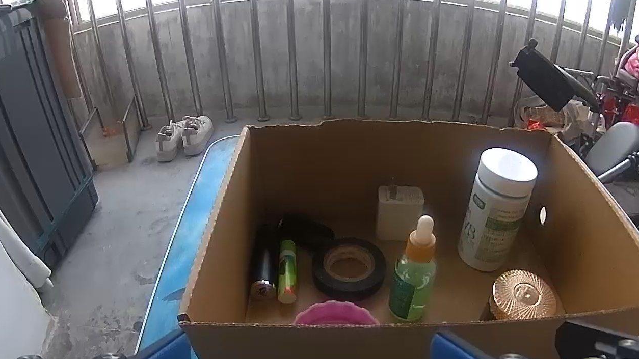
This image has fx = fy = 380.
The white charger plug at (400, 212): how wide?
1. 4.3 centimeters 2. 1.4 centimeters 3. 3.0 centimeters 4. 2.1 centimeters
1
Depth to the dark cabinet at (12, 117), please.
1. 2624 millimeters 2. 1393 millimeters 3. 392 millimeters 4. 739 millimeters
4
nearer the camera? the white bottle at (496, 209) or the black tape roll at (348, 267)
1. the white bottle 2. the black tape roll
1
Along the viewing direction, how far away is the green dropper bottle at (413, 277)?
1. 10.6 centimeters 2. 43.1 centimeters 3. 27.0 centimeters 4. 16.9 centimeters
3
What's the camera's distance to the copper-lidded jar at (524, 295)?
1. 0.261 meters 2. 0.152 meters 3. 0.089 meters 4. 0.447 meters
1
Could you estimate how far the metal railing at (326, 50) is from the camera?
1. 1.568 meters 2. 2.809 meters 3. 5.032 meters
1
